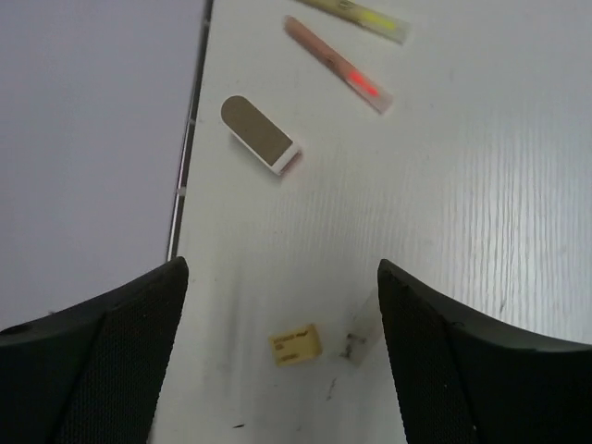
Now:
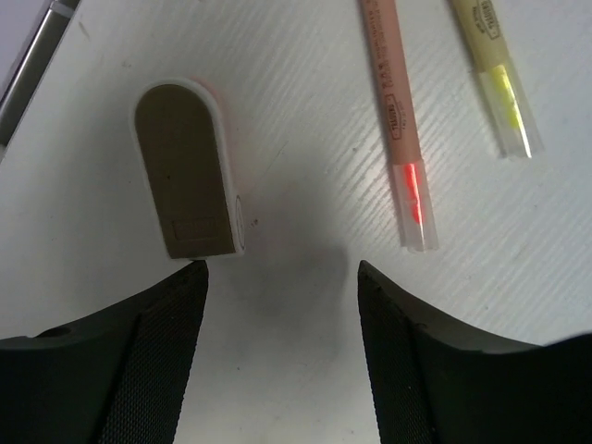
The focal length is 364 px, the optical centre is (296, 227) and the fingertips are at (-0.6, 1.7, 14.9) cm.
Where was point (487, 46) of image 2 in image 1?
[352, 11]
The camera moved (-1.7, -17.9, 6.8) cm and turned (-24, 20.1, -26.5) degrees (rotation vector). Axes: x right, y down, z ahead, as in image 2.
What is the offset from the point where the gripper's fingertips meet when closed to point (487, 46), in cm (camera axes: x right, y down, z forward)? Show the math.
In image 1: (352, 11)
Lens distortion: small
Without the rotation = (352, 11) rotated by (24, -20.1, 26.5) degrees = (391, -211)
Parallax in y = -211 - 46 = -257 px
Pixels from centre = -211 - 227 = -438 px
Depth = (focal length · move down - pixels from centre · move ahead) / parallax = (364 · (-17.9) - (-438) · 6.8) / (-257) = (-6515.6 - (-2978.4)) / (-257) = -3537.2 / (-257) = 13.8 cm
Right of the camera ≈ 7.4 cm
Down from the camera ≈ -7.0 cm
From the fingertips = (right, down, depth) - fingertips = (7.4, -7.0, 13.8) - (-0.6, 1.7, 14.9) = (8.0, -8.7, -1.1) cm
Between the fingers? no
